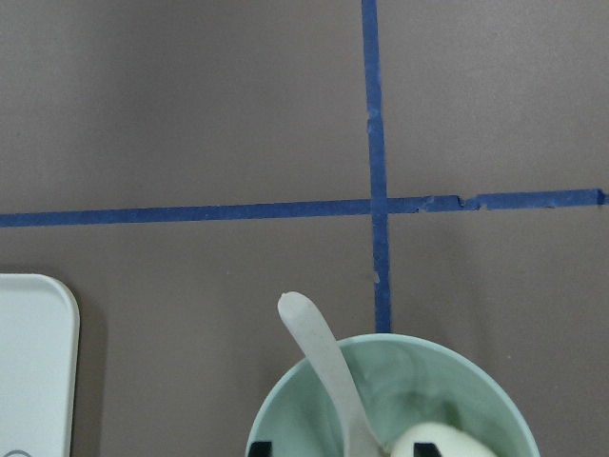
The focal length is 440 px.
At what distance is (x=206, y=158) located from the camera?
0.30 meters

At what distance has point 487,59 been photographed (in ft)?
0.90

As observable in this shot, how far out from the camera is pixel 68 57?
331mm

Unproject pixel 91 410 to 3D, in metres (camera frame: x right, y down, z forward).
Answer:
(-0.141, 0.121, 0.289)

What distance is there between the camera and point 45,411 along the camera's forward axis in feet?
0.96

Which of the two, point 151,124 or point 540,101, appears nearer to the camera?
point 540,101

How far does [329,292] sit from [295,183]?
0.242 ft

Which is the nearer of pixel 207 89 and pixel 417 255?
pixel 417 255

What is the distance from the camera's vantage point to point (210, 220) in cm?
29.3

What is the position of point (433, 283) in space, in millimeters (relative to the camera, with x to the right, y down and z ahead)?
(76, 34, 262)

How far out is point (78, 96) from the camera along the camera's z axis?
0.33 m

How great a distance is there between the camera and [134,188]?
0.31 meters

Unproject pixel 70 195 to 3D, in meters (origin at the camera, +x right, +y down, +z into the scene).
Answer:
(-0.168, -0.022, 0.314)

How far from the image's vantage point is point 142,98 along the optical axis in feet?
1.03

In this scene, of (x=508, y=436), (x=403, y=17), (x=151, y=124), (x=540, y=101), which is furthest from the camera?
(x=151, y=124)

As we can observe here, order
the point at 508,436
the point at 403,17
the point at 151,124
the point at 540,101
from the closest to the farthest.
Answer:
the point at 508,436
the point at 540,101
the point at 403,17
the point at 151,124

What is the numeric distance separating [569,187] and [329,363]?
6.83 inches

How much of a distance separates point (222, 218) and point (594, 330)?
0.755 ft

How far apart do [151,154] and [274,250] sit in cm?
11.2

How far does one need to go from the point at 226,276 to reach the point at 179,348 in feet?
0.18

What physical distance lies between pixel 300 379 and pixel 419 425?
7.5 cm

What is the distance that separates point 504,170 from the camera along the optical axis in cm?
26.4
